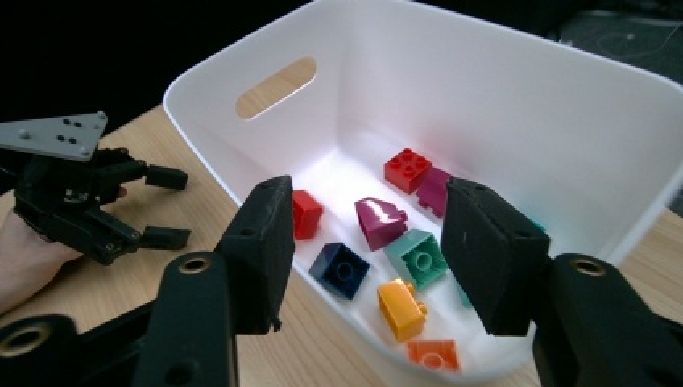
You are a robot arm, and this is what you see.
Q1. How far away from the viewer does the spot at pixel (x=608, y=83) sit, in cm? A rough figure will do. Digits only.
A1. 18

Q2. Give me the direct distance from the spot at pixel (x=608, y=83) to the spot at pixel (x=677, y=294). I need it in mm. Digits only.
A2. 166

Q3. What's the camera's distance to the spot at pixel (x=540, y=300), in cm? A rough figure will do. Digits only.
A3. 7

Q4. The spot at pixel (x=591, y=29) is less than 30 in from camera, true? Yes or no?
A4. no

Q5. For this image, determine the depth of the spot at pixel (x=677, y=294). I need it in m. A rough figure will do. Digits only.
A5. 0.24

